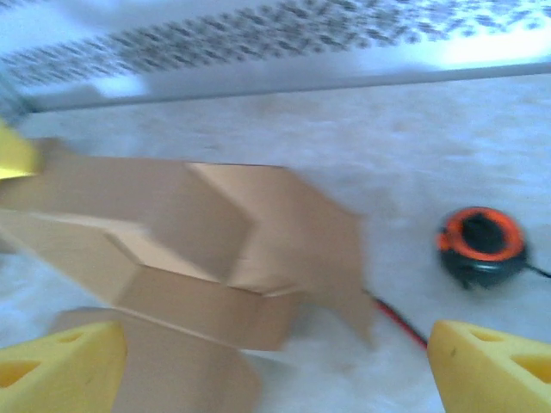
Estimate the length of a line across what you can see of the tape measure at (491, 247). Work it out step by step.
Real size ≈ 5.5 cm
Opposite edges: (485, 207), (497, 284)
Size in pixels = √((497 − 485)² + (284 − 207)²) = 78 px
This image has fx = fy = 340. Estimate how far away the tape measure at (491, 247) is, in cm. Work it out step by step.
Distance from the camera = focal length × real size ÷ size in pixels = 340 × 5.5 ÷ 78 = 24.0 cm
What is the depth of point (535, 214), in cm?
26.9
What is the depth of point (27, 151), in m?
0.215
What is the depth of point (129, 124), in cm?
55.0
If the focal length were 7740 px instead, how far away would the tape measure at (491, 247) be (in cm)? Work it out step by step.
Distance from the camera = focal length × real size ÷ size in pixels = 7740 × 5.5 ÷ 78 = 545.8 cm
